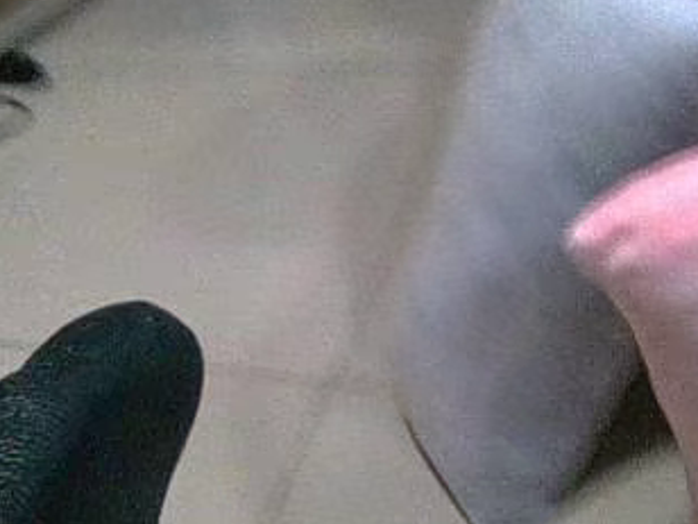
* **the grey pillow at (565, 200) or the point at (576, 477) nearer camera:** The grey pillow at (565, 200).
* **direct distance the grey pillow at (565, 200)–the point at (517, 366):** 4.9 inches.
* **farther from camera (the point at (361, 262) vs the point at (363, 420)):** The point at (361, 262).
* **estimated 3D distance, the point at (363, 420) to the point at (361, 262):** 8.0 inches.
* **the point at (477, 370)-the point at (361, 273) closer to camera:** The point at (477, 370).
